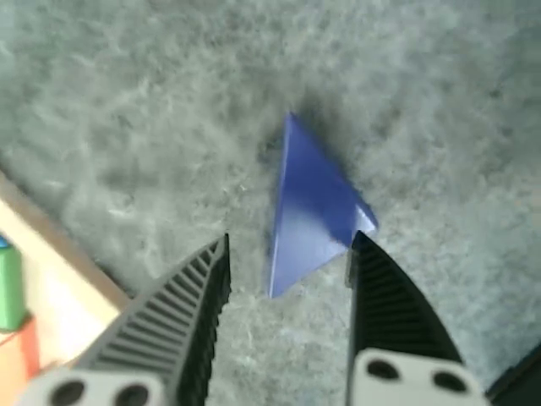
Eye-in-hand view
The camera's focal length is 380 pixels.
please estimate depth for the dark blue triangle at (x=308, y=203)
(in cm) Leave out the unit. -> 12.2
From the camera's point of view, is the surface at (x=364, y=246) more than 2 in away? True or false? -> true
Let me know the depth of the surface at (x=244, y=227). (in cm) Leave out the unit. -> 13.5
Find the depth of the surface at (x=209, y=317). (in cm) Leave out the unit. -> 9.8
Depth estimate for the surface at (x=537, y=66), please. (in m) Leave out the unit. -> 0.113
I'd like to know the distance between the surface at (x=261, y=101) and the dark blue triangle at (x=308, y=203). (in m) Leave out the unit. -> 0.035
